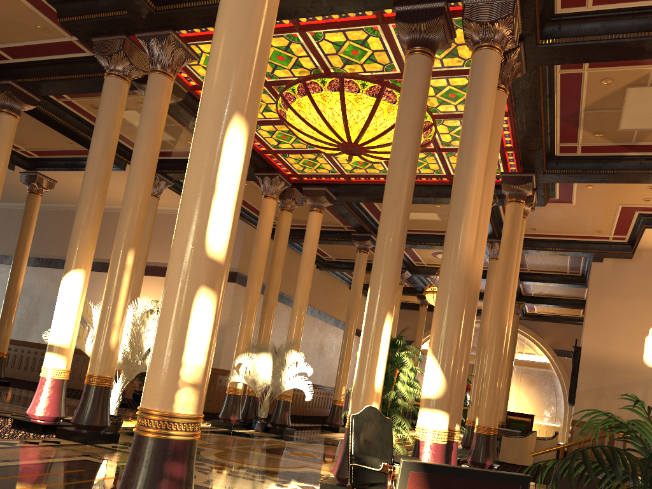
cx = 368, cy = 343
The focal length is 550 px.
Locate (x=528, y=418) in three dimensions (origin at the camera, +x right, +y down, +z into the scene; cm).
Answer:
(687, 325, 2382)

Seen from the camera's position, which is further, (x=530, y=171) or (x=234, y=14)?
(x=530, y=171)

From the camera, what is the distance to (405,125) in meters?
6.62

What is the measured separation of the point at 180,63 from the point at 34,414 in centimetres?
547

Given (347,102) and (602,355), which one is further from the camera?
(602,355)

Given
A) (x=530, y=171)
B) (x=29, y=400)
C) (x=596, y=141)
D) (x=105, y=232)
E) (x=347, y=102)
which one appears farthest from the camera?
(x=105, y=232)

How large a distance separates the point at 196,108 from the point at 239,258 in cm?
689

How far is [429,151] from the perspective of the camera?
11.0 meters

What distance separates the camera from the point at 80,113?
11.8 m

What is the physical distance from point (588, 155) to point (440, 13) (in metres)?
5.05

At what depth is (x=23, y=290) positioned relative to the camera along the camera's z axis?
19816mm

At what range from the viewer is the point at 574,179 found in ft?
35.5

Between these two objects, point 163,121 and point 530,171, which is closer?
point 163,121

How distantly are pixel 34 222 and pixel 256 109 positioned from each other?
1489 centimetres

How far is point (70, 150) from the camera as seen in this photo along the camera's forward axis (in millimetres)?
14038

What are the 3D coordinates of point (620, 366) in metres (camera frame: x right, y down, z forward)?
(6.98, 0.65, 15.37)

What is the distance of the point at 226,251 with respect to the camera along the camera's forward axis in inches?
129

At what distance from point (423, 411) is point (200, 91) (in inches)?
300

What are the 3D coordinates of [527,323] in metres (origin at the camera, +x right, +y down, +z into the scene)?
(7.77, -0.99, 27.29)

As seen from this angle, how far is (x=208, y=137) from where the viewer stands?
3.22m

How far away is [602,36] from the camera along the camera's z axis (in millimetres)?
6838

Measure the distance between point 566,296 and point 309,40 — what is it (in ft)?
54.4

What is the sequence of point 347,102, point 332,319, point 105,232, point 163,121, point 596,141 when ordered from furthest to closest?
point 332,319 > point 105,232 > point 596,141 > point 347,102 > point 163,121
